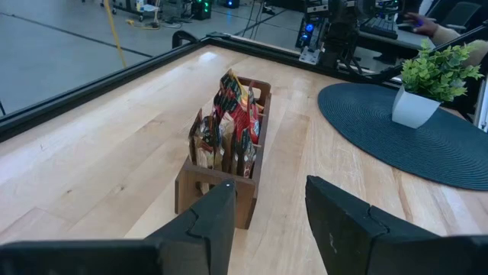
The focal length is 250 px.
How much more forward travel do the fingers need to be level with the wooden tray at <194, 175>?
10.3 centimeters in the pointing direction.
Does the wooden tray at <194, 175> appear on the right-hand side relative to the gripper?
nope
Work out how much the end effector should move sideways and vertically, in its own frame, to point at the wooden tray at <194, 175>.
Go 5.8 centimeters left and 5.2 centimeters down.
